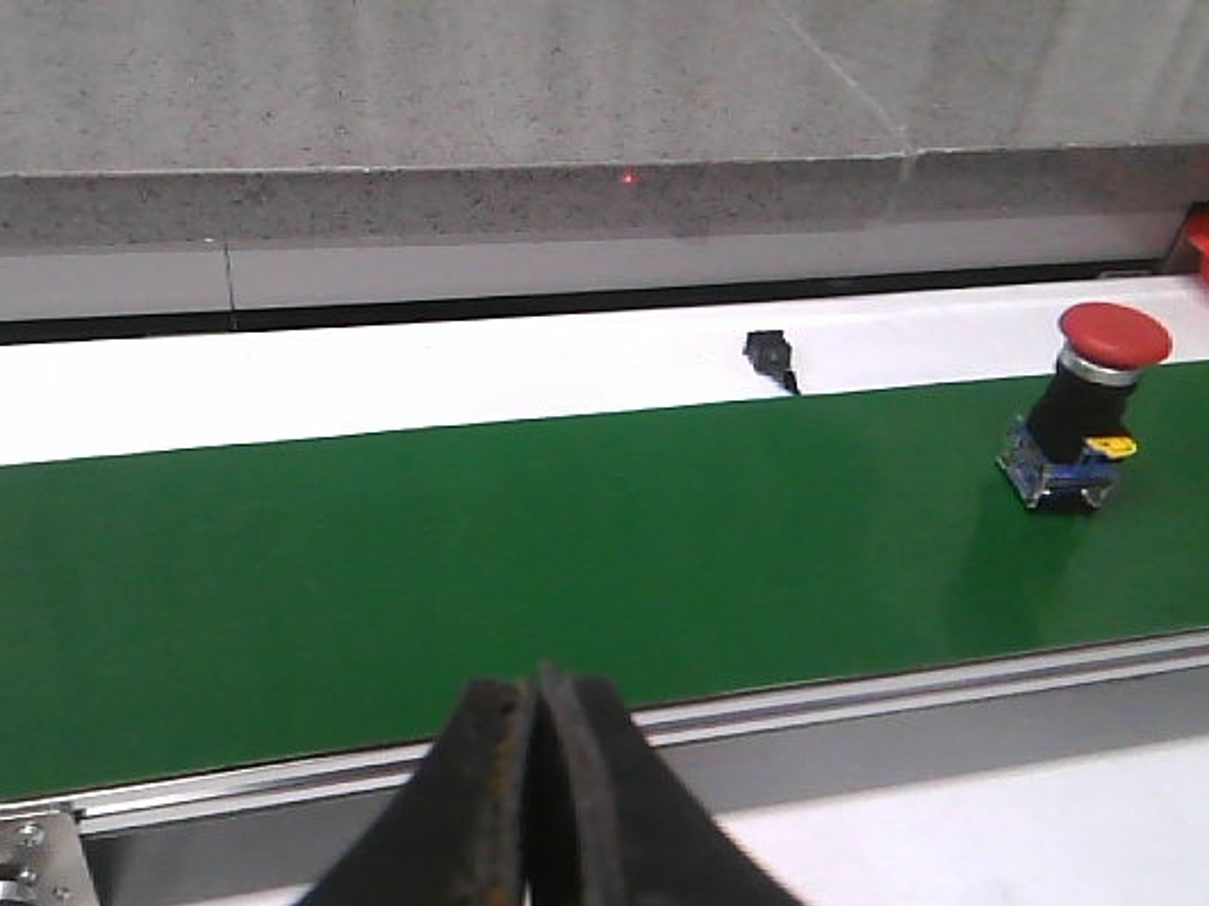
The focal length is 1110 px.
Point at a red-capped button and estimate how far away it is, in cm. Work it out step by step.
Pixel: (1112, 335)
Endpoints: (1066, 335), (1169, 335)
Span in the image = 1169 − 1066 = 103 px
Physical span ≈ 3.5 cm
Depth = focal length × physical span ÷ span in the image = 1110 × 3.5 ÷ 103 = 37.7 cm
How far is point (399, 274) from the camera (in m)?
0.616
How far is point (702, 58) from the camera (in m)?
0.702
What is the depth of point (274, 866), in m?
0.382
